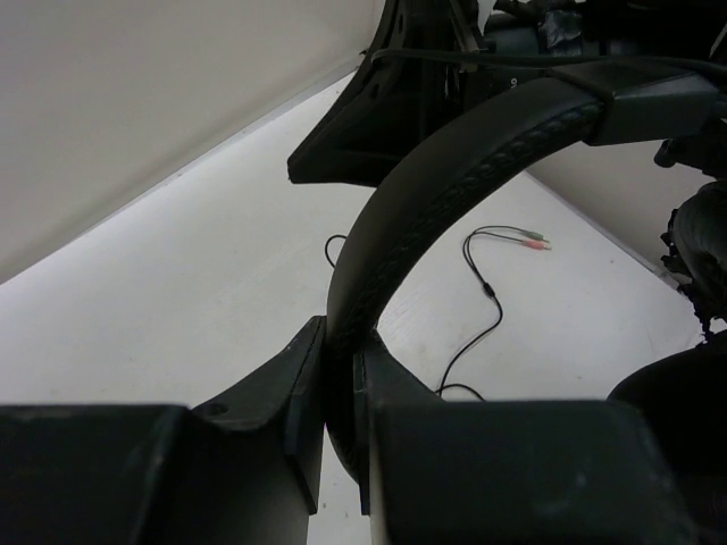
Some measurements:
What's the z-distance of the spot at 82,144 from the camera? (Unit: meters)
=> about 0.544 meters
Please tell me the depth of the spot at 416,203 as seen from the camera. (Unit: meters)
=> about 0.098 meters
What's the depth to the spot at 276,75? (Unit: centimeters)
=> about 72.0 centimeters
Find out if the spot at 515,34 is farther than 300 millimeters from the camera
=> no
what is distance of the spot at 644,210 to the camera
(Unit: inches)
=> about 26.7 inches
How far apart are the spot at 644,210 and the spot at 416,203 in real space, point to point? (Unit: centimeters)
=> about 72.0 centimeters
